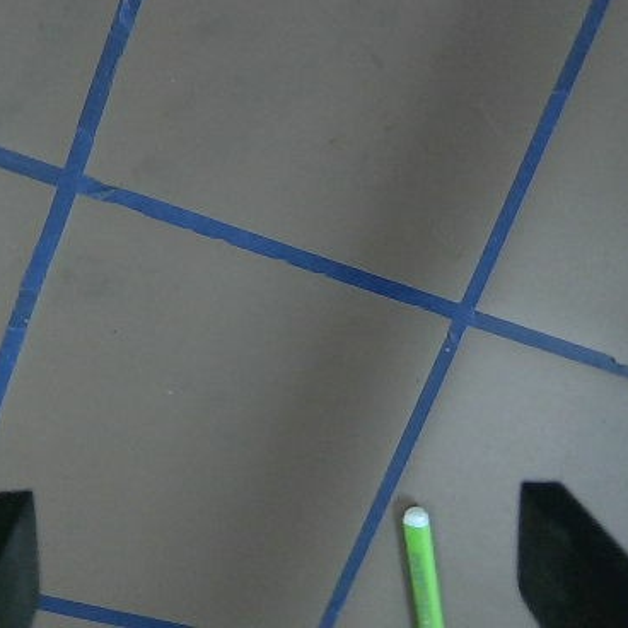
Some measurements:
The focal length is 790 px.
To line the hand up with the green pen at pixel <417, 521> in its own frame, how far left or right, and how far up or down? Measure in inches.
right 4.3 inches, then down 6.2 inches
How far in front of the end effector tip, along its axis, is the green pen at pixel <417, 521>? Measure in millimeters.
297 millimeters
